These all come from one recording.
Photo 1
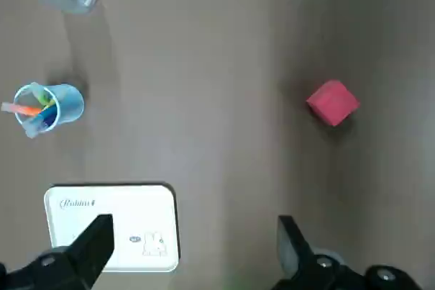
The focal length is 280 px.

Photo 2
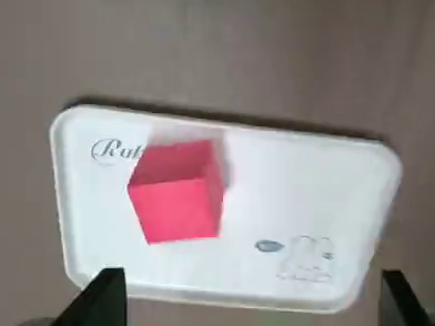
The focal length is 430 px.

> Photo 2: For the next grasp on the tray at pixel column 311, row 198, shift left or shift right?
right
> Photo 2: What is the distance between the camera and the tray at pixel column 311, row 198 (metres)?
around 0.425 m
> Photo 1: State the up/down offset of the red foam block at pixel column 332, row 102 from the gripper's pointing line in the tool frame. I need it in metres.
up by 0.054 m
